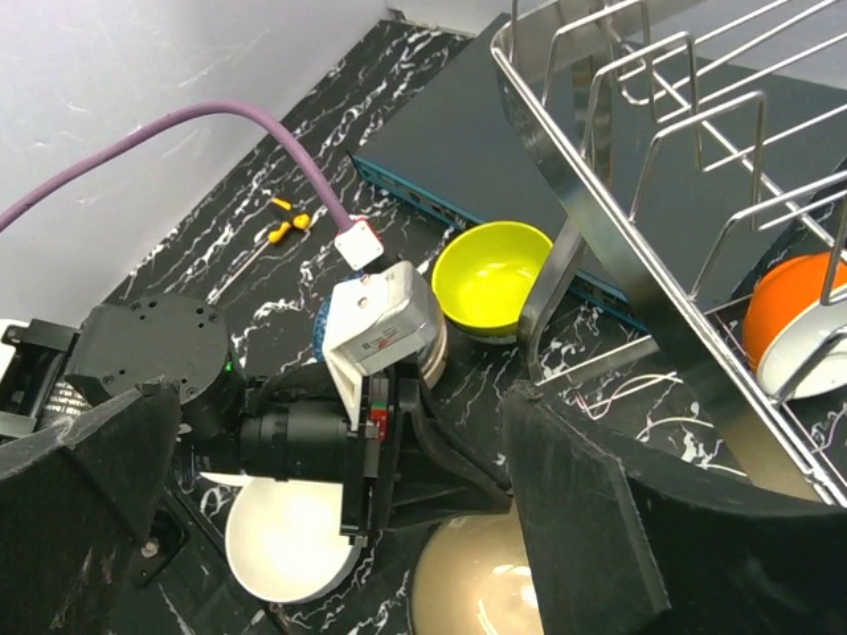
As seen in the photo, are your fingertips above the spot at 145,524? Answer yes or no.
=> Yes.
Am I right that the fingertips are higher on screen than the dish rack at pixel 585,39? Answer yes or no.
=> No.
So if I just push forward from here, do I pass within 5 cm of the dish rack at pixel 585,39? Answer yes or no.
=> No.
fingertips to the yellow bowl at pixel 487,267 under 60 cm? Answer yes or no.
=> Yes.
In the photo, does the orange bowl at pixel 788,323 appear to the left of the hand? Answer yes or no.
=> No.
